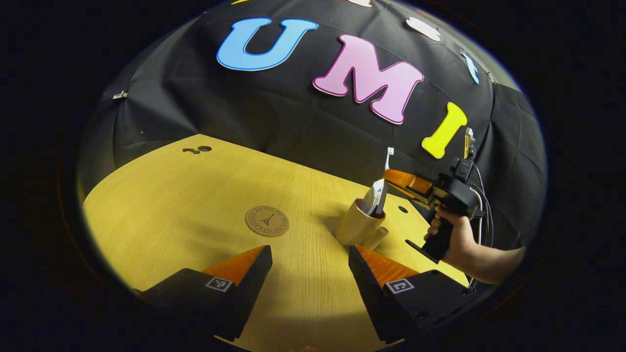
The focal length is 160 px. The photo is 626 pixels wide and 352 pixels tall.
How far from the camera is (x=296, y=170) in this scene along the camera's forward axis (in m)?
0.556

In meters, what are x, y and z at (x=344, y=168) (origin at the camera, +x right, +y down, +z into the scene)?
(0.125, -0.053, 0.617)

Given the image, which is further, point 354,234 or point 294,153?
point 294,153

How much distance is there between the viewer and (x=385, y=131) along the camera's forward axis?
1.682ft

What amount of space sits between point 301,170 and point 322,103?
283 mm

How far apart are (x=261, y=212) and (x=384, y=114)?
1.720 feet

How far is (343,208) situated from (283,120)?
388 mm

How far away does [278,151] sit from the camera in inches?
23.15

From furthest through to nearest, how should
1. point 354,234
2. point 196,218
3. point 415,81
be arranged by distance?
1. point 415,81
2. point 354,234
3. point 196,218

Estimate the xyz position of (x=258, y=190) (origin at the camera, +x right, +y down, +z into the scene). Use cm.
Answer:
(-13.5, 2.9, 36.6)

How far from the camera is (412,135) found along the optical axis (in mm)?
508

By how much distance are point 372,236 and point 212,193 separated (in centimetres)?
34.2

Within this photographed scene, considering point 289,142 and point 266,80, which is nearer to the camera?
point 266,80

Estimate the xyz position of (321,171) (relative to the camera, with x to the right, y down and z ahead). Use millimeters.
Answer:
(32, -37, 624)

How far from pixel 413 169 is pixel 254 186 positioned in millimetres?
641

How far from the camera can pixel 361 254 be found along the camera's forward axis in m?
0.124

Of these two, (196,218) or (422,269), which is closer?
(196,218)

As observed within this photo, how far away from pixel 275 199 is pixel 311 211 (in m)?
0.093

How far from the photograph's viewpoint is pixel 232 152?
493mm

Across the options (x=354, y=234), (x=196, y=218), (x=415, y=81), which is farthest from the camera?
(x=415, y=81)

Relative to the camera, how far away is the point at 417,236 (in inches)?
17.67

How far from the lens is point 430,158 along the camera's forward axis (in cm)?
55.6

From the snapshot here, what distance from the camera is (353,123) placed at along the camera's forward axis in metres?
0.508
